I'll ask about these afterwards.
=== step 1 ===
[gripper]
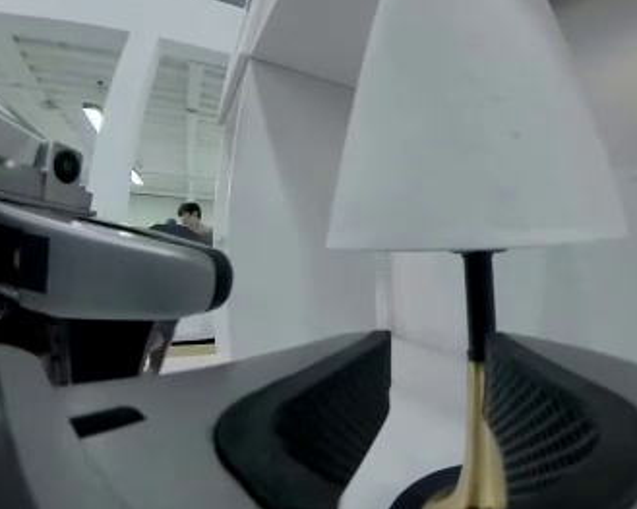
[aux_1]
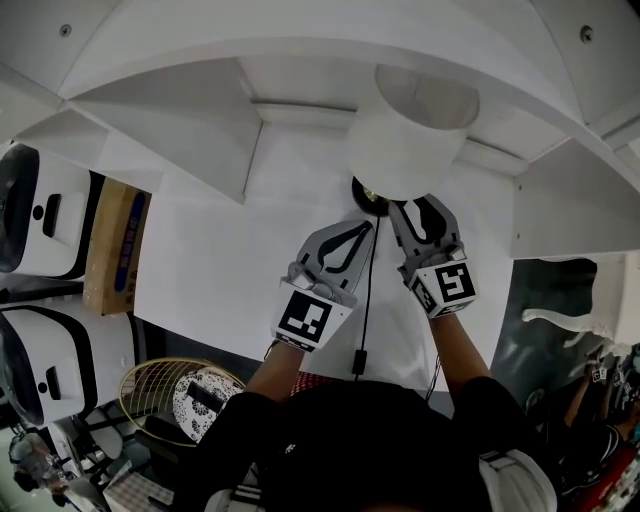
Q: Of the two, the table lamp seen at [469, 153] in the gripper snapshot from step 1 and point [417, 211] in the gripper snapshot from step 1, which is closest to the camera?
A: the table lamp seen at [469, 153] in the gripper snapshot from step 1
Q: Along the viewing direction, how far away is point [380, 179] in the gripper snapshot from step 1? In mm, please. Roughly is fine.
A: about 113 mm
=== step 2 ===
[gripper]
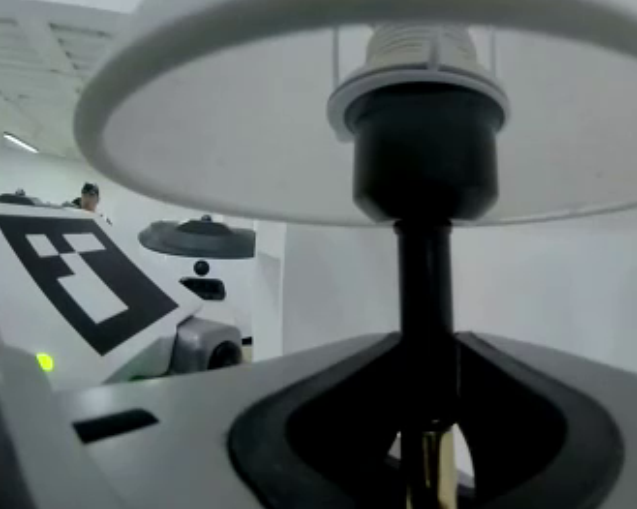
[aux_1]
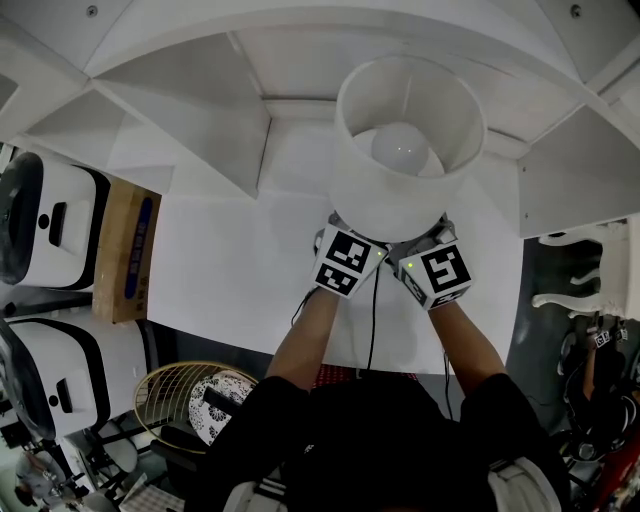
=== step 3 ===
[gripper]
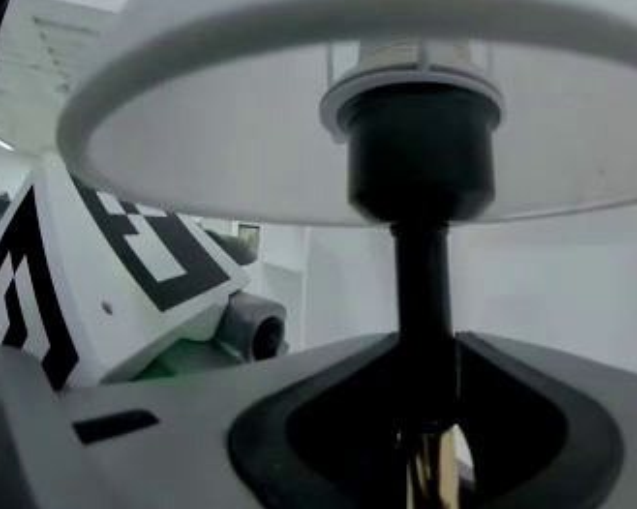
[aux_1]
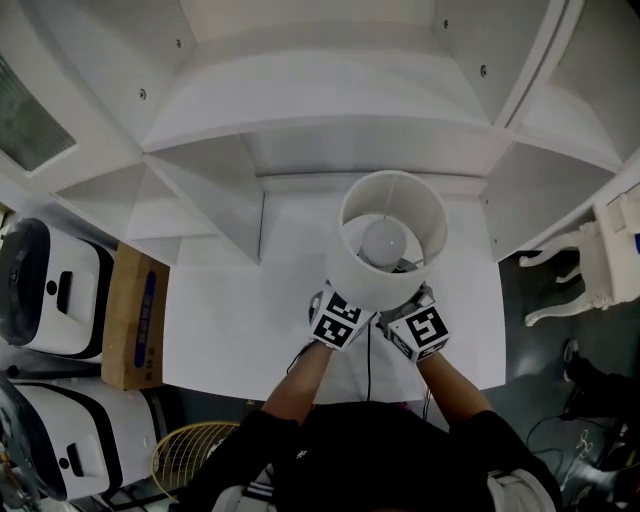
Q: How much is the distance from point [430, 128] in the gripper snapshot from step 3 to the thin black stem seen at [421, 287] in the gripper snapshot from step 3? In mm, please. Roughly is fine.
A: about 54 mm
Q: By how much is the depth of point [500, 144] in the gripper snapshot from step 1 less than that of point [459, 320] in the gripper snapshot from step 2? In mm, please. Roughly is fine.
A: 327 mm
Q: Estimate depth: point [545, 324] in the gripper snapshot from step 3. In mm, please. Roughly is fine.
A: about 305 mm
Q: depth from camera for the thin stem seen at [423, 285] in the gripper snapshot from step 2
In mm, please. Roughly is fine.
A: about 94 mm
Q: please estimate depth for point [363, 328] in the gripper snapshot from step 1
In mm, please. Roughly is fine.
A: about 473 mm
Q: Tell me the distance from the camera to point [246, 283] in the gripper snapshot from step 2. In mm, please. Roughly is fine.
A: about 1170 mm
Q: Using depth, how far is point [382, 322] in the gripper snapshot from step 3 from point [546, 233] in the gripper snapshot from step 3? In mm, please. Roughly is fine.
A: about 257 mm
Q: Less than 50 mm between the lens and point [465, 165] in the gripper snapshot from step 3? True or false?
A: false
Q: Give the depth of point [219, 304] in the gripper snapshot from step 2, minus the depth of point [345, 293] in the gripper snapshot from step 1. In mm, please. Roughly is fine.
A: 680 mm
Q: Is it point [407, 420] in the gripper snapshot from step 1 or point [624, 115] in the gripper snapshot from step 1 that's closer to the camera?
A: point [624, 115] in the gripper snapshot from step 1
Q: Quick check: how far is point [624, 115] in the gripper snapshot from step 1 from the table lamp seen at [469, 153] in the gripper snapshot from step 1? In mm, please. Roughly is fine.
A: about 234 mm
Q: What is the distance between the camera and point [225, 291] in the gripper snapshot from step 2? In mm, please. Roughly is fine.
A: about 1141 mm
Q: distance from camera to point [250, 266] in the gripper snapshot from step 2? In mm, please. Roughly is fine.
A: about 1177 mm
